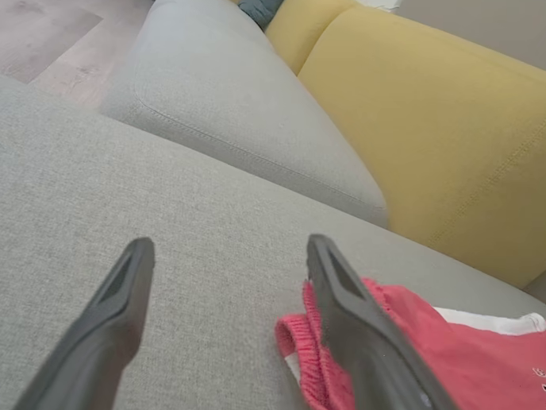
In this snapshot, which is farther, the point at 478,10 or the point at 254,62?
the point at 478,10

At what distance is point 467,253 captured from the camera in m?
0.759

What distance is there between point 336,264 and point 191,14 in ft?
4.555

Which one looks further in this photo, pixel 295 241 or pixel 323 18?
pixel 323 18

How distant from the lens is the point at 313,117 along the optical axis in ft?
3.042

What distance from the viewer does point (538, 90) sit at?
69.9cm

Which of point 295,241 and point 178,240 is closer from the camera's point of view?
point 178,240

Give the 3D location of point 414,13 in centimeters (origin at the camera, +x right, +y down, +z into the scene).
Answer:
(57.7, -78.5, 167.3)

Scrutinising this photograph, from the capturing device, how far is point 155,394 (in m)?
0.180

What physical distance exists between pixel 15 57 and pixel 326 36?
1110 millimetres

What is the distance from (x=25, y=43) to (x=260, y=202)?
139.0cm

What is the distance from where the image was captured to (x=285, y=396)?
21.9 centimetres

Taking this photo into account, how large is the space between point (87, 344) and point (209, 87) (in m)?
0.669

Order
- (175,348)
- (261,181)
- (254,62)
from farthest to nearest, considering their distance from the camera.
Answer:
1. (254,62)
2. (261,181)
3. (175,348)

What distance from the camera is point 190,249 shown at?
0.897 ft

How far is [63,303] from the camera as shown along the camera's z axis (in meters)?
0.189

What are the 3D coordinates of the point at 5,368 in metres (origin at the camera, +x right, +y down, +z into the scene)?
(-0.115, 0.071, 0.152)

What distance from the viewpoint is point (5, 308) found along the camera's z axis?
0.561 feet

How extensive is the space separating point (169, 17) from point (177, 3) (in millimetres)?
373

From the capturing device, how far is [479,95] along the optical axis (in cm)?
76.8

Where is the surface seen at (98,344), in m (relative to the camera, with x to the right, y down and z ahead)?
(-0.032, 0.025, 0.066)

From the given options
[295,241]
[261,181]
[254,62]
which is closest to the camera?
[295,241]

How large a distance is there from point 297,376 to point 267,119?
548 millimetres
